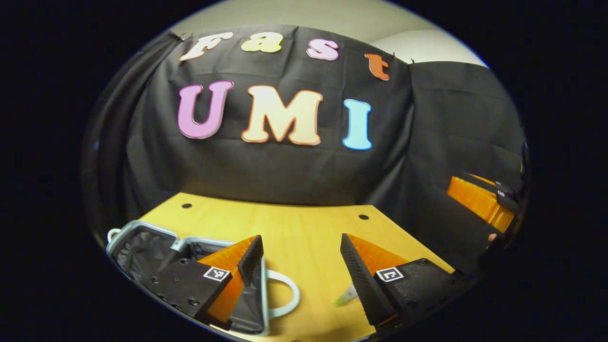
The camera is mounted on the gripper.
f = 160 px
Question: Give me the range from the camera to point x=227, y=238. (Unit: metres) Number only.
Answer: 0.403

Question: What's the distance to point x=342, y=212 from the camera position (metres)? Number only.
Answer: 0.668

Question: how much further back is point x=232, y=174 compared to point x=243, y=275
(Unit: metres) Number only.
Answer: 0.553

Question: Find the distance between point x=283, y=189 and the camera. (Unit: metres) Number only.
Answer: 0.691

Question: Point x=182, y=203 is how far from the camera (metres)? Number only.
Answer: 0.533

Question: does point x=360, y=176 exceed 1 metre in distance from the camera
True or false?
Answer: false

